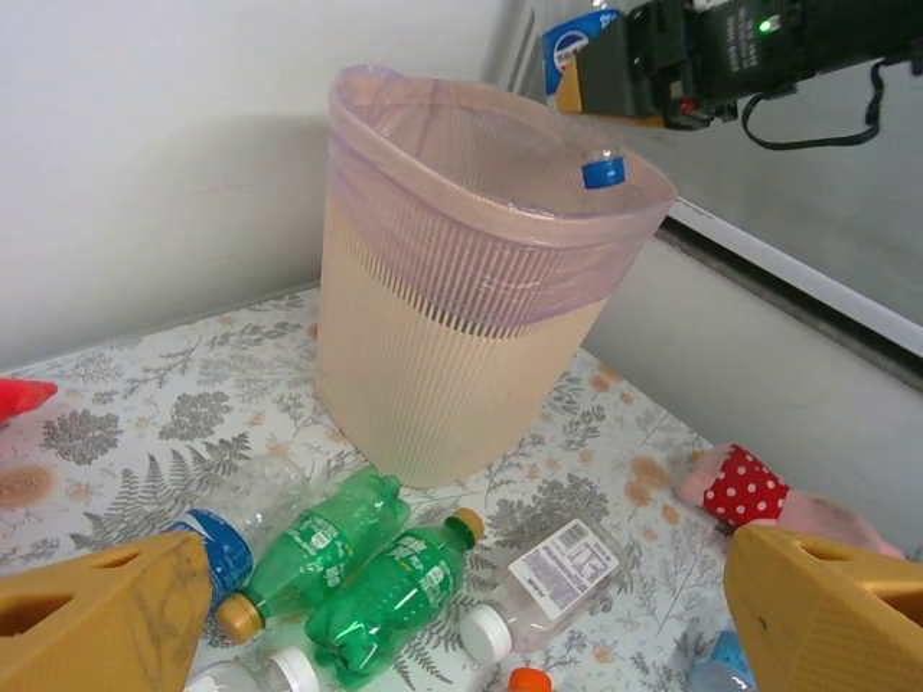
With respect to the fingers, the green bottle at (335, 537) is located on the left.
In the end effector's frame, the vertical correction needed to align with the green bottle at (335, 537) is 9.0 inches down.
